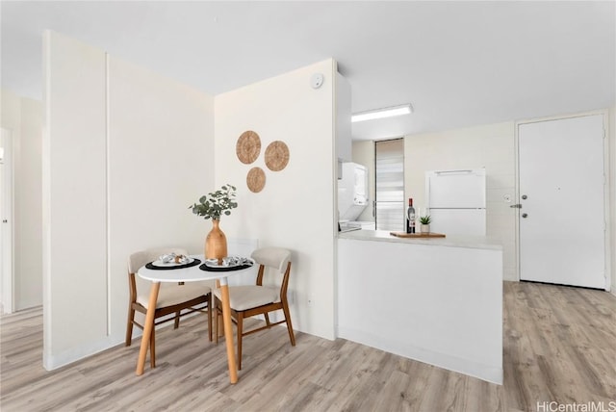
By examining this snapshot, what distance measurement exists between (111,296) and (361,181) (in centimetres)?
391

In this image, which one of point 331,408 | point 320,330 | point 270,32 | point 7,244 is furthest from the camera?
point 7,244

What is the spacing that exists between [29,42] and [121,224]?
5.07 feet

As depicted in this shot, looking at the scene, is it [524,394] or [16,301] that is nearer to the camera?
[524,394]

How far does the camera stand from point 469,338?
1.98m

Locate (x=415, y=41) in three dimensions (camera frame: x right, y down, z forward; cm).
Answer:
(84, -129, 219)

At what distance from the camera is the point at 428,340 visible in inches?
84.2

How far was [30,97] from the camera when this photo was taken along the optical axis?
326 cm

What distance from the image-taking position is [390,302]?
7.60 ft

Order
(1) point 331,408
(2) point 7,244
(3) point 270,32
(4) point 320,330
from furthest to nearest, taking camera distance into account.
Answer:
1. (2) point 7,244
2. (4) point 320,330
3. (3) point 270,32
4. (1) point 331,408

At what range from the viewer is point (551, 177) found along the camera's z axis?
404 centimetres

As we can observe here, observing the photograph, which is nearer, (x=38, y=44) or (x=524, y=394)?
(x=524, y=394)

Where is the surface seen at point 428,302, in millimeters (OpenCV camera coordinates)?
(926, 742, 2146)

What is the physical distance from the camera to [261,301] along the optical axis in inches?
85.0

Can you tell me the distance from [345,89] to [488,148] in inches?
120

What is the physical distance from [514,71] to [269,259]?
291 centimetres

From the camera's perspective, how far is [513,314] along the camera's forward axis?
3037 mm

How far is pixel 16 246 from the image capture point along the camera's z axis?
10.4 feet

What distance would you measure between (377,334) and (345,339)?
0.32 meters

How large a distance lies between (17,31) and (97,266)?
5.97ft

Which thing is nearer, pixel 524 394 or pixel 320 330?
pixel 524 394

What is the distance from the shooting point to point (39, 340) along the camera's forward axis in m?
2.46

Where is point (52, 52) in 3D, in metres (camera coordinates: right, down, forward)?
(-1.87, -1.12, 2.05)
